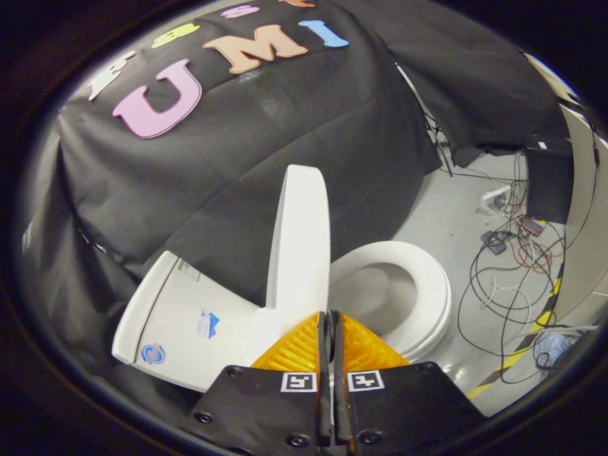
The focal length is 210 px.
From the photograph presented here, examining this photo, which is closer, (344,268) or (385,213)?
(344,268)

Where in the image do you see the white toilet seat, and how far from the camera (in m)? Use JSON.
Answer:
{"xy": [425, 285], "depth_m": 0.300}

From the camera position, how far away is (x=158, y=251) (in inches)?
22.69

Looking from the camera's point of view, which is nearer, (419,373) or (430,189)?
(419,373)

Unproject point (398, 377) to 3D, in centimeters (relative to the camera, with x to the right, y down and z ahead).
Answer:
(3.5, 6.9, 5.5)

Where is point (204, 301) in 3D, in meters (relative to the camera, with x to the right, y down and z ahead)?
(-0.229, 0.182, 0.401)

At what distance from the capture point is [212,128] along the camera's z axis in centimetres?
54.4

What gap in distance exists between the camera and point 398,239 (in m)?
0.96

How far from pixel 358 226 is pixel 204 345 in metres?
0.75

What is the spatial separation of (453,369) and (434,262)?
1.394 ft

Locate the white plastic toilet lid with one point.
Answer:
(299, 244)

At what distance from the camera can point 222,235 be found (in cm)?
66.0

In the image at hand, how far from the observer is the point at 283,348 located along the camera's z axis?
3.65 inches

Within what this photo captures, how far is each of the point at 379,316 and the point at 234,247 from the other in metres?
0.52

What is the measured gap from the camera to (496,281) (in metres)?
0.47

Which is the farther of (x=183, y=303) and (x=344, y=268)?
(x=344, y=268)

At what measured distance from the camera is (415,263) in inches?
13.51

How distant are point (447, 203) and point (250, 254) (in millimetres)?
1078

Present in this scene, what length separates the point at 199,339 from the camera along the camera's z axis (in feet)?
0.99
